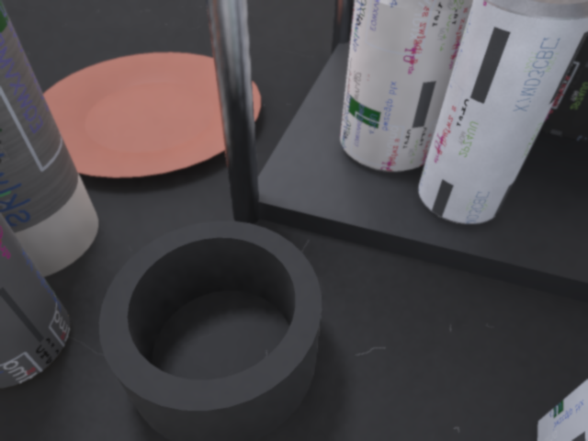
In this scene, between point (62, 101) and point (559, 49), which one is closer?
point (559, 49)

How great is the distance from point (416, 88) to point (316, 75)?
202 mm

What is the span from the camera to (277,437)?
0.205m

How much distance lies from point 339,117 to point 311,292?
200 mm

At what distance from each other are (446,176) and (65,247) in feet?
0.764

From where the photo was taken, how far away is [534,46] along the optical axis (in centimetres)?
19.2

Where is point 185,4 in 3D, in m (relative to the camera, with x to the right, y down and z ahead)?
(-0.142, -0.282, 0.569)

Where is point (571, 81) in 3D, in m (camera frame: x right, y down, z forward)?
(0.202, -0.101, 0.318)

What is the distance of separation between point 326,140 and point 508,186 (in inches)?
5.39

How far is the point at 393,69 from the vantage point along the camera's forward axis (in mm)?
254

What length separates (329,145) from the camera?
0.335 meters

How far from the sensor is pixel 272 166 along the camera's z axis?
31.6 centimetres

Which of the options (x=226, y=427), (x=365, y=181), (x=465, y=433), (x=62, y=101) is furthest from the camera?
(x=62, y=101)

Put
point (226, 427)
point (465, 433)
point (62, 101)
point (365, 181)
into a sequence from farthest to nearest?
point (62, 101) → point (365, 181) → point (465, 433) → point (226, 427)

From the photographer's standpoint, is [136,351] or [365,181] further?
[365,181]

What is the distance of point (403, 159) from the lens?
0.299 m

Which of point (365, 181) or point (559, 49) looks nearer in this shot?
point (559, 49)

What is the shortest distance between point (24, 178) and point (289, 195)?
0.503ft

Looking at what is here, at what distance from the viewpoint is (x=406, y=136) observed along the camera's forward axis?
28.5 centimetres

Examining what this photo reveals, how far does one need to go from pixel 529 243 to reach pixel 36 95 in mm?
290

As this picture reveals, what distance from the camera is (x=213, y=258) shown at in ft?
0.782

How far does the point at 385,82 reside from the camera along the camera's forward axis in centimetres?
26.1

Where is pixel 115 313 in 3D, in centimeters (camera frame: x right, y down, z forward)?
(-8.0, 4.2, 19.5)
